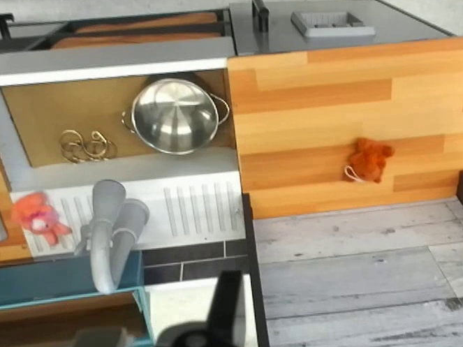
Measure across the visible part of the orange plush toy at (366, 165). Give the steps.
Physical size ≈ 6.3 cm
Edge pixels: (359, 181), (378, 142)
Apparent size = √((378 - 359)² + (181 - 142)²) = 43 px
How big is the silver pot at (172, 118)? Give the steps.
Physical size ≈ 11.7 cm
Edge pixels: (141, 91), (211, 140)
Apparent size = √((211 - 141)² + (140 - 91)²) = 85 px
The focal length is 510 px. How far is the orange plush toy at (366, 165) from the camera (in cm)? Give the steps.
Distance = focal length · physical size / apparent size = 510 · 6.3 / 43 = 74.7 cm
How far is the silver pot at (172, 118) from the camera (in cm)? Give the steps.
Distance = focal length · physical size / apparent size = 510 · 11.7 / 85 = 70.2 cm
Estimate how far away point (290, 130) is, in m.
0.716
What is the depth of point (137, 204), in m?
0.735
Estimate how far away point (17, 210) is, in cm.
72.0
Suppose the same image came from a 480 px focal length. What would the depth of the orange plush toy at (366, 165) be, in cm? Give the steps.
Distance = focal length · physical size / apparent size = 480 · 6.3 / 43 = 70.3 cm
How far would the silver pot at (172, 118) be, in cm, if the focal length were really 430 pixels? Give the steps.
Distance = focal length · physical size / apparent size = 430 · 11.7 / 85 = 59.2 cm
